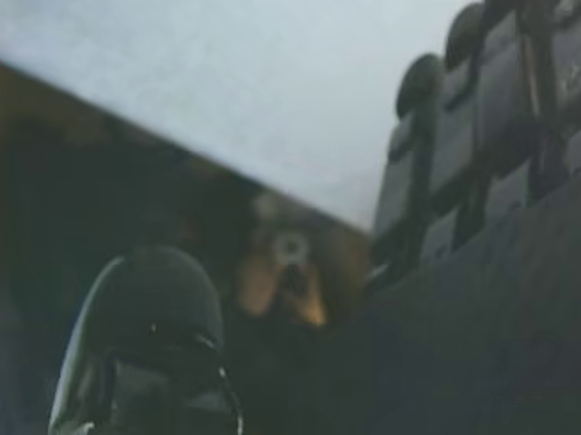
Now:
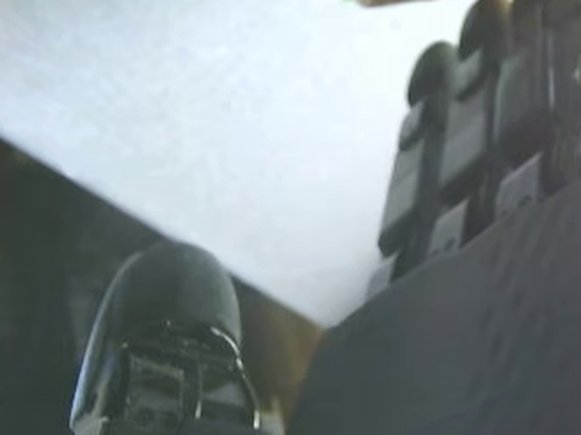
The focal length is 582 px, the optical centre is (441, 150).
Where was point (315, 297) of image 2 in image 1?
[353, 205]
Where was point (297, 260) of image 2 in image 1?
[327, 165]
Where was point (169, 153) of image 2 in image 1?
[172, 63]
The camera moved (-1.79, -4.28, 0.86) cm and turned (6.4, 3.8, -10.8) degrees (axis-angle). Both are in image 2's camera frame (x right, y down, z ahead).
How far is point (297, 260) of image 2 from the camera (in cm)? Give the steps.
In image 1: (327, 165)
Lens distortion: small
Without the rotation = (327, 165) rotated by (-6.4, -3.8, 10.8) degrees = (279, 205)
Shift in y = 205 − 260 = -55 px
Pixels from centre = 205 − 150 = 55 px
Depth = (focal length × move down − pixels from centre × move ahead) ÷ shift = (582 × (-4.28) − 55 × 0.86) ÷ (-55) = (-2490.96 − 47.3) ÷ (-55) = -2538.26 ÷ (-55) = 46.2 cm
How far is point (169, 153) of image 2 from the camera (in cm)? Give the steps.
In image 1: (172, 63)
Lens distortion: small
Without the rotation = (172, 63) rotated by (-6.4, -3.8, 10.8) degrees = (144, 73)
Shift in y = 73 − 153 = -80 px
Pixels from centre = 73 − 150 = -77 px
Depth = (focal length × move down − pixels from centre × move ahead) ÷ shift = (582 × (-4.28) − (-77) × 0.86) ÷ (-80) = (-2490.96 − (-66.22)) ÷ (-80) = -2424.74 ÷ (-80) = 30.3 cm
